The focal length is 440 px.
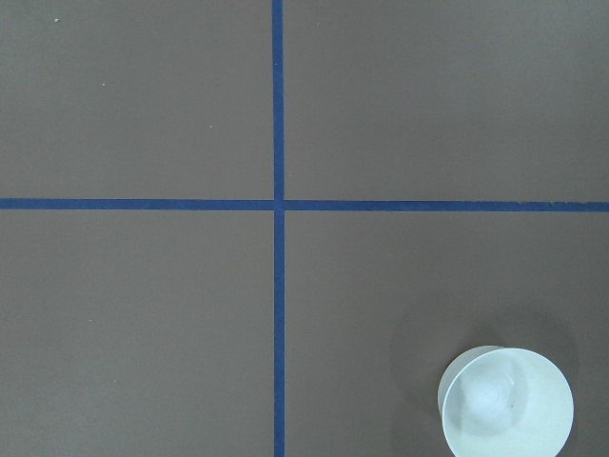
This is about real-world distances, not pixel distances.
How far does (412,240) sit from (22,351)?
1.238ft

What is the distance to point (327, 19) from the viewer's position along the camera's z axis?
0.407 m

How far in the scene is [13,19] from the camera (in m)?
0.389

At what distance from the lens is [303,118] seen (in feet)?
1.347

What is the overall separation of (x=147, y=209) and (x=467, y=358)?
0.330m

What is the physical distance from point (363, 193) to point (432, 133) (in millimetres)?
87

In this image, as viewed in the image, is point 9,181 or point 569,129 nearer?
point 9,181

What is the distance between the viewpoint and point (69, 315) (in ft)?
1.330

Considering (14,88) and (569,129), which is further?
(569,129)

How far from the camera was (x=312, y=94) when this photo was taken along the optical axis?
1.345 ft

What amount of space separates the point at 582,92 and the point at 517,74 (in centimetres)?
6.9

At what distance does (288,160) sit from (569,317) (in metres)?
0.318

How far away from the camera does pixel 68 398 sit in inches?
16.06

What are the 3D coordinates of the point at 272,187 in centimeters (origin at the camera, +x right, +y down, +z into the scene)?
(-3.0, -4.0, 41.2)

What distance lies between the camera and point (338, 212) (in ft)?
1.371

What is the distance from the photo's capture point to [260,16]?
403 mm

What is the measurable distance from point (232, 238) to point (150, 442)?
0.678 ft

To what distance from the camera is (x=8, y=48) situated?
390mm

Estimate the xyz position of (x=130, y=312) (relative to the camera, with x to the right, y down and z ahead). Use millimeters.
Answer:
(-161, 76, 409)

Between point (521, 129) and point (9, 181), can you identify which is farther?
point (521, 129)

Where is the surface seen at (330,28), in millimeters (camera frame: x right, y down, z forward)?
(24, -187, 408)
